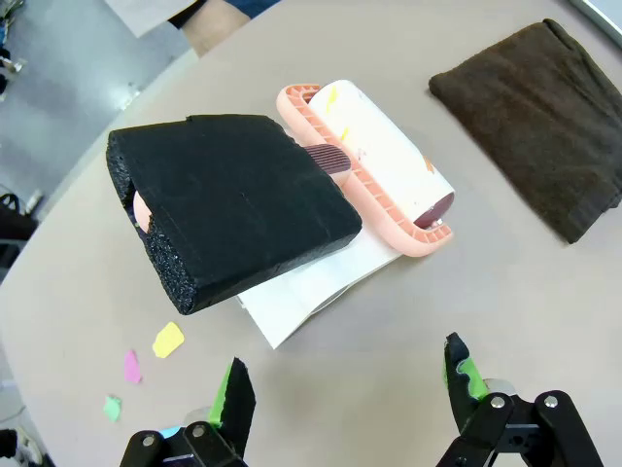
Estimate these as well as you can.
**Question:** Measure how far the spot at pixel column 529, row 161 and the spot at pixel column 171, row 38 are from each other. I need it in cm. Answer in JSON.
**Answer:** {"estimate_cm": 136.1}

**Question:** How far into the scene is the spot at pixel column 410, row 15, counting from the camera? I need it in cm. Answer in JSON.
**Answer:** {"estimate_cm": 27.3}

**Question:** The lint roller at column 374, row 161 and the spot at pixel column 397, row 33: which one is nearer to the camera? Answer in JSON.
**Answer:** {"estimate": "lint roller at column 374, row 161"}

**Question:** Let me know the depth of the spot at pixel column 354, row 416. I need it in cm. Answer in JSON.
**Answer:** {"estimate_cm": 22.6}

